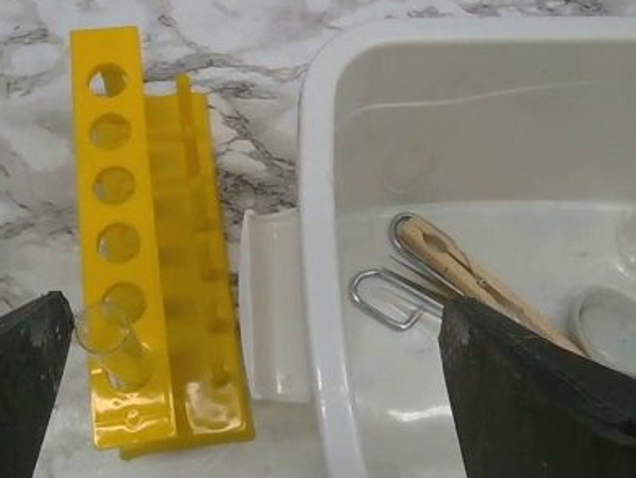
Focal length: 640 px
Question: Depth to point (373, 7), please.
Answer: 19.6 inches.

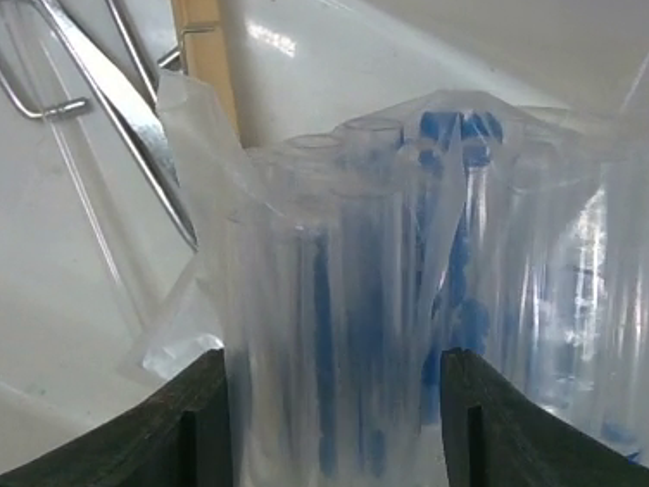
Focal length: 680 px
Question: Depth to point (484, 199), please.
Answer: 6.7 inches.

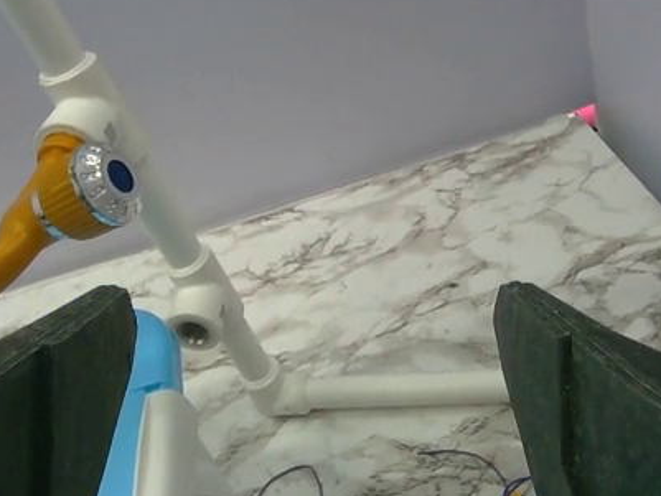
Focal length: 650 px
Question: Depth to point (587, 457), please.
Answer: 3.8 inches.

